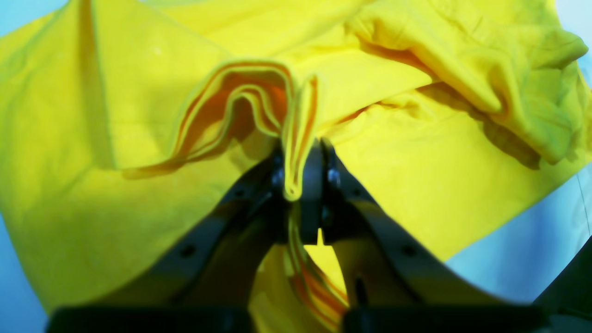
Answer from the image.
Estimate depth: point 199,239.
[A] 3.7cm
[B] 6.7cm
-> [B]
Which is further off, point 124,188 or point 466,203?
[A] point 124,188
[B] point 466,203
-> [B]
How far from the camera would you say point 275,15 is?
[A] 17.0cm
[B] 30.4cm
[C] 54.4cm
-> [A]
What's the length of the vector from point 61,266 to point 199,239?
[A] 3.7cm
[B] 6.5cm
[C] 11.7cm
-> [C]
